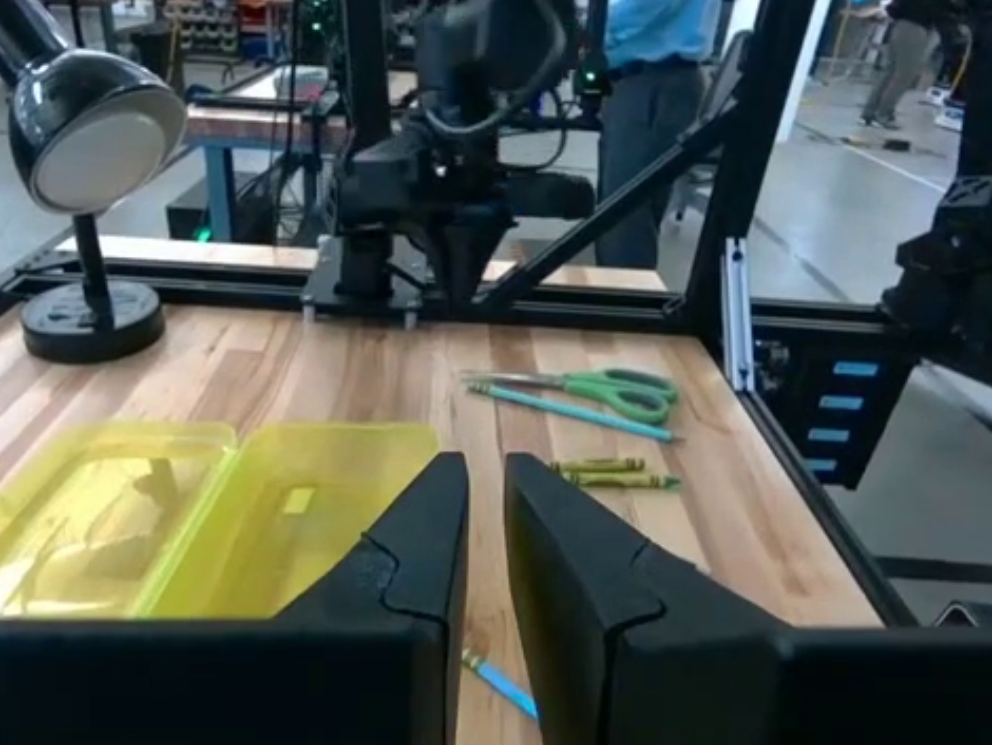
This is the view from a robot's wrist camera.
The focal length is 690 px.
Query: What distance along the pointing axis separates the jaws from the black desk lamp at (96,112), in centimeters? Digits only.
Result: 37.9
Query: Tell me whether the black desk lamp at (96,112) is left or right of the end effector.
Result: left
